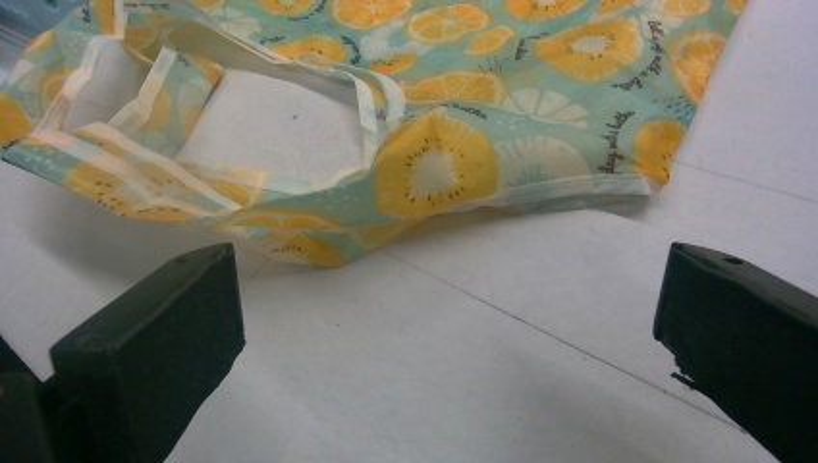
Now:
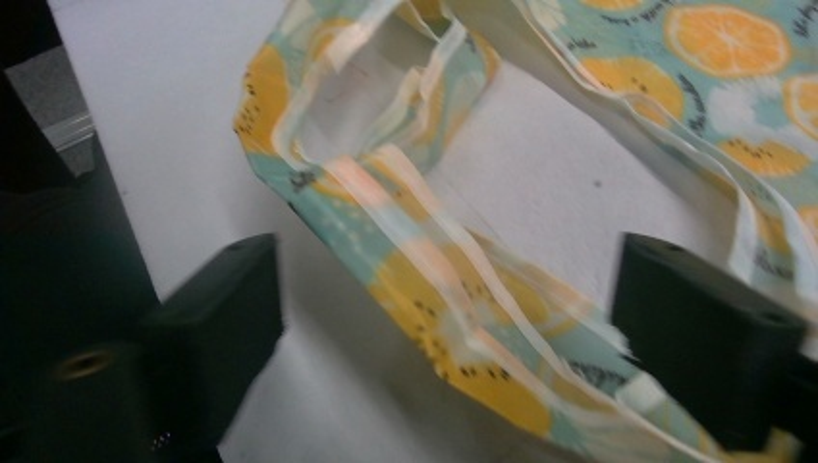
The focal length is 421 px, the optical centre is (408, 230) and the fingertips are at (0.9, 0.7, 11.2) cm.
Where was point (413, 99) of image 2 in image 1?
[138, 105]
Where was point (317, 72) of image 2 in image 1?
[58, 106]
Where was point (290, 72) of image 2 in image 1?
[27, 108]
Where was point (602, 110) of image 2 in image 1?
[297, 75]
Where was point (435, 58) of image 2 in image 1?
[151, 75]
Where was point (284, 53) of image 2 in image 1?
[15, 96]
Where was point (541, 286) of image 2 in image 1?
[239, 178]
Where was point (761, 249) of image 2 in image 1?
[378, 110]
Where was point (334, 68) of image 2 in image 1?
[72, 101]
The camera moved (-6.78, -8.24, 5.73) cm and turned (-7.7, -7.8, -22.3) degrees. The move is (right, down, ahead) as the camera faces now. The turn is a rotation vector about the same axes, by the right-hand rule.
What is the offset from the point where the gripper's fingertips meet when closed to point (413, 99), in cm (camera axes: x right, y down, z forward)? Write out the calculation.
In image 1: (138, 105)
Lens distortion: small
Without the rotation = (138, 105) rotated by (7.7, 7.8, 22.3) degrees = (273, -32)
Disparity in x = 273 - 413 = -140 px
Pixels from centre = 273 - 408 = -135 px
Depth = (focal length * move right - pixels from centre * move ahead) / disparity = (421 * (-6.78) - (-135) * 5.73) / (-140) = (-2854.38 - (-773.55)) / (-140) = -2080.83 / (-140) = 14.9 cm
Right of the camera = (x - centre x) * depth / focal length = (413 - 408) * 14.9 / 421 = 0.2 cm
Down from the camera = (y - centre y) * depth / focal length = (99 - 230) * 14.9 / 421 = -4.6 cm
From the fingertips = (right, down, depth) - fingertips = (0.2, -4.6, 14.9) - (0.9, 0.7, 11.2) = (-0.7, -5.3, 3.7) cm
If I closed now, would that point be between the fingertips? no
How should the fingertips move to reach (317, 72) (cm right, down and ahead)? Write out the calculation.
In image 1: (58, 106)
Lens distortion: small
Without the rotation = (58, 106) rotated by (7.7, 7.8, 22.3) degrees = (204, -56)
Disparity in y = -56 - 72 = -128 px
Pixels from centre = -56 - 230 = -286 px
Depth = (focal length * move down - pixels from centre * move ahead) / disparity = (421 * (-8.24) - (-286) * 5.73) / (-128) = (-3469.04 - (-1638.78)) / (-128) = -1830.26 / (-128) = 14.3 cm
Right of the camera = (x - centre x) * depth / focal length = (317 - 408) * 14.3 / 421 = -3.1 cm
Down from the camera = (y - centre y) * depth / focal length = (72 - 230) * 14.3 / 421 = -5.4 cm
From the fingertips = (right, down, depth) - fingertips = (-3.1, -5.4, 14.3) - (0.9, 0.7, 11.2) = (-4.0, -6.1, 3.1) cm
If I closed now, would that point be between the fingertips? no
